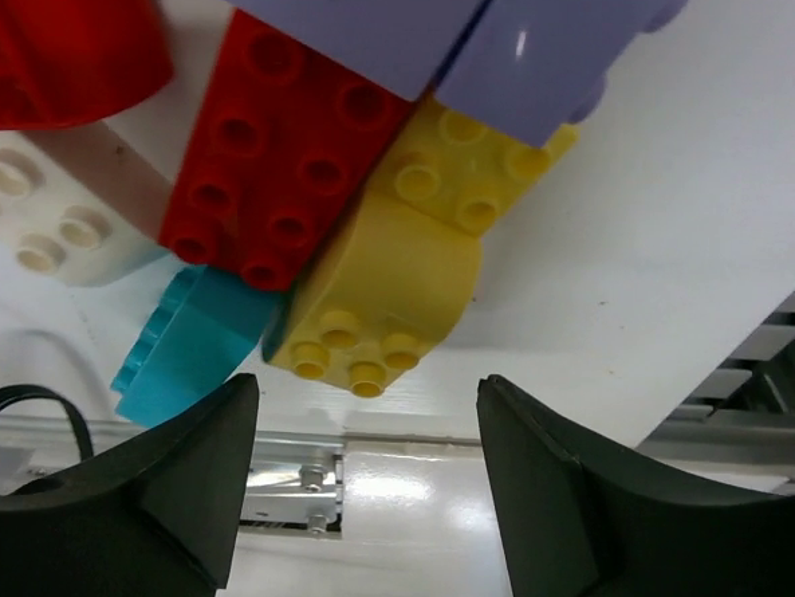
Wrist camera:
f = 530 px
Which side edge, right or left, would the cyan brick at column 192, row 345 leave the frame through if it took the longest horizontal path out? Answer: right
First claim: the purple bricks is nearer the camera than the white brick at column 31, row 208. Second claim: the white brick at column 31, row 208 is nearer the camera than the purple bricks. Which is false, the first claim or the second claim? Answer: the second claim
If the gripper must move toward the white brick at column 31, row 208, should it shift left or right in this view? Answer: left
For the yellow brick at column 386, row 282 to have a smaller x coordinate than the cyan brick at column 192, row 345, which way must the x-axis increase across the image: right or left? Answer: left
If an editor dragged the two together until they overlapped, respecting occlusion by depth, which of the cyan brick at column 192, row 345 or the purple bricks would stay fully visible? Answer: the purple bricks
Putting the red brick at column 279, row 154 into the spot the white brick at column 31, row 208 currently occupies means moving it which way in the image, left or right? Answer: left
